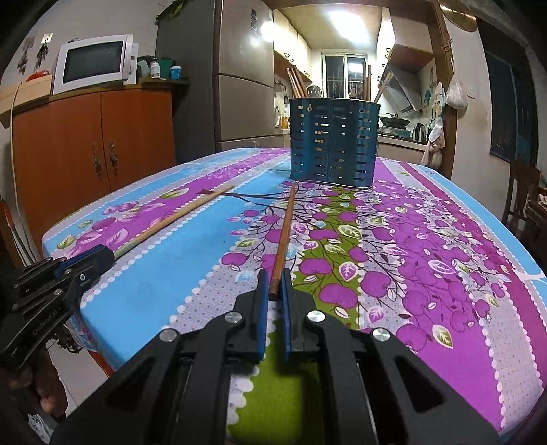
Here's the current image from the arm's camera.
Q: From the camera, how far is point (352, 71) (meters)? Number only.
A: 2.684
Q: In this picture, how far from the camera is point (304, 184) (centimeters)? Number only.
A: 32.6
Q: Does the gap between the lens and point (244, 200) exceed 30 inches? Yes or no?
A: No
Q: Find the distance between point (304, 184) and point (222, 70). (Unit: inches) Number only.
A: 33.9
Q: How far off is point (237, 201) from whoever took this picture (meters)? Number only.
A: 0.267
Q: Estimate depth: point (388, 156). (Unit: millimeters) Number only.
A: 1434
